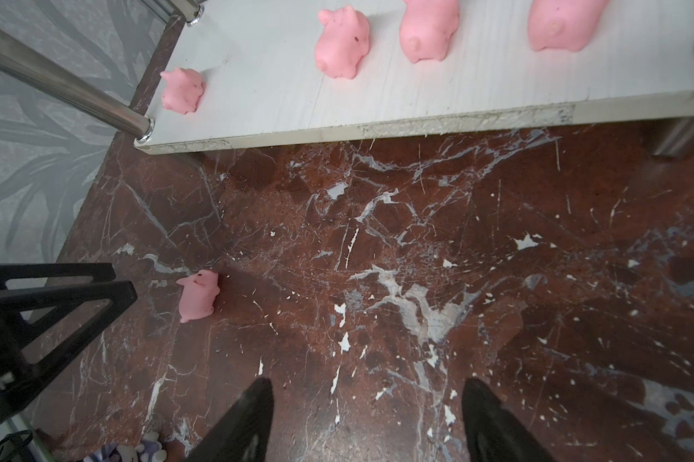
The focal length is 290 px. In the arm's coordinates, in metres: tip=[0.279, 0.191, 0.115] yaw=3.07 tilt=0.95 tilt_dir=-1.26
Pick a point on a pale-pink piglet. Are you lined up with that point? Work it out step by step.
Pale-pink piglet: at (201, 288)
Going straight down, the gripper lands at: (438, 372)
Offset right in the image ≈ -0.213 m
Offset up in the image ≈ 0.065 m
Image right, in the arm's axes = (cos(yaw), sin(yaw)) = (cos(3.07), sin(3.07)) = (-0.997, 0.072)
Image up, in the arm's axes = (-sin(yaw), cos(yaw)) = (-0.072, -0.997)
Move = offset right × image right + offset up × image up = -0.213 × (-0.997, 0.072) + 0.065 × (-0.072, -0.997) = (0.208, -0.080) m
Goal = tip + move = (0.279, 0.191) + (0.208, -0.080) = (0.487, 0.111) m
Length of the move = √(0.208² + (-0.080)²) = 0.223 m
Lined up (within 0.02 m)? 0.223 ≥ 0.02, so no
